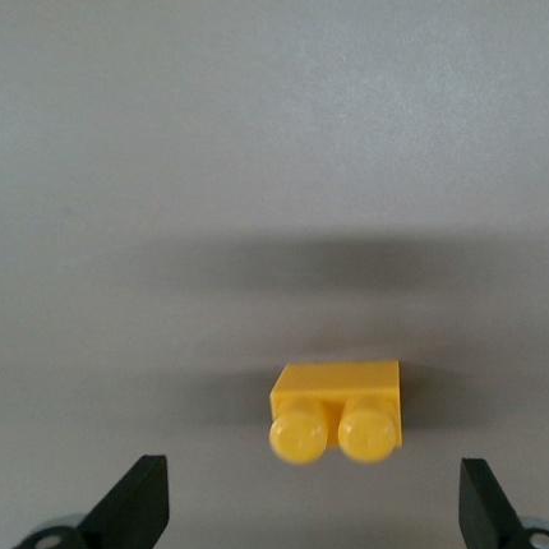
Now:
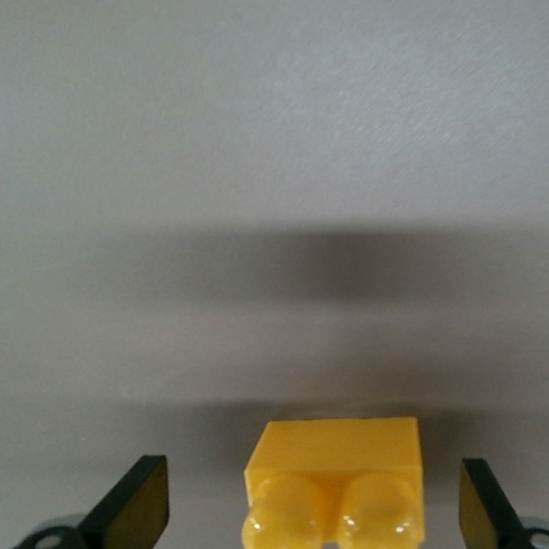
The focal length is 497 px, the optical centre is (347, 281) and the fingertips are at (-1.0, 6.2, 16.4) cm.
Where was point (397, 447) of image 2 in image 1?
[384, 379]
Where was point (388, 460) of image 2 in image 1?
[376, 387]
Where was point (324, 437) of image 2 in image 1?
[329, 374]
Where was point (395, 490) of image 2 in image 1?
[381, 407]
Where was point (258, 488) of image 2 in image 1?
[280, 405]
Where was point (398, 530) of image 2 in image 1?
[382, 432]
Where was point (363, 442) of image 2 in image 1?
[358, 377]
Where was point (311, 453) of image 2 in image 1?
[319, 383]
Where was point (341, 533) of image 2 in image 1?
[341, 435]
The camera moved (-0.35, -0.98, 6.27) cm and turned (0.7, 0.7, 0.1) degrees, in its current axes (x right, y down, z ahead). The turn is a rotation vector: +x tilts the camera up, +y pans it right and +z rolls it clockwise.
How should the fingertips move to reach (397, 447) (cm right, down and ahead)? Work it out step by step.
Match in image 1: (384, 379)
Lens distortion: small
Corrected for the turn = (384, 379) rotated by (-0.7, -0.7, -0.1) degrees = (378, 385)
Shift in y = 385 - 447 = -62 px
Pixels from centre = 385 - 281 = 104 px
Depth = (focal length · move down - pixels from centre · move ahead) / shift = (497 · (-0.98) - 104 · 6.27) / (-62) = (-487.06 - 652.08) / (-62) = -1139.14 / (-62) = 18.4 cm
Right of the camera = (x - centre x) · depth / focal length = (397 - 347) · 18.4 / 497 = 1.9 cm
Down from the camera = (y - centre y) · depth / focal length = (447 - 281) · 18.4 / 497 = 6.1 cm
Offset = (right, down, depth) - fingertips = (1.9, 6.1, 18.4) - (-1.0, 6.2, 16.4) = (2.9, -0.1, 2.0) cm
Between the fingers? no
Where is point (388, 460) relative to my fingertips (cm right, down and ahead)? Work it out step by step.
Match in image 1: (376, 387)
Lens distortion: small
Corrected for the turn = (376, 387) rotated by (-0.7, -0.7, -0.1) degrees = (370, 393)
Shift in y = 393 - 460 = -67 px
Pixels from centre = 393 - 281 = 112 px
Depth = (focal length · move down - pixels from centre · move ahead) / shift = (497 · (-0.98) - 112 · 6.27) / (-67) = (-487.06 - 702.24) / (-67) = -1189.3 / (-67) = 17.8 cm
Right of the camera = (x - centre x) · depth / focal length = (388 - 347) · 17.8 / 497 = 1.5 cm
Down from the camera = (y - centre y) · depth / focal length = (460 - 281) · 17.8 / 497 = 6.4 cm
Offset = (right, down, depth) - fingertips = (1.5, 6.4, 17.8) - (-1.0, 6.2, 16.4) = (2.5, 0.2, 1.4) cm
Between the fingers? maybe
